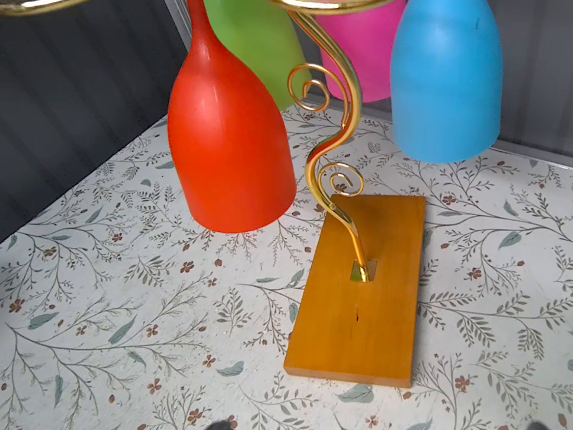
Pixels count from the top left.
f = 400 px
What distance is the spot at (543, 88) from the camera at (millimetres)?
441 mm
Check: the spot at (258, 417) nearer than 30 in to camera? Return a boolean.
True
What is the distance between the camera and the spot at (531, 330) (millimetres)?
343 mm
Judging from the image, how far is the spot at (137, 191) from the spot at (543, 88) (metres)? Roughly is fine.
0.59 m
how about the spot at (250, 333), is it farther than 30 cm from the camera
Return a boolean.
True
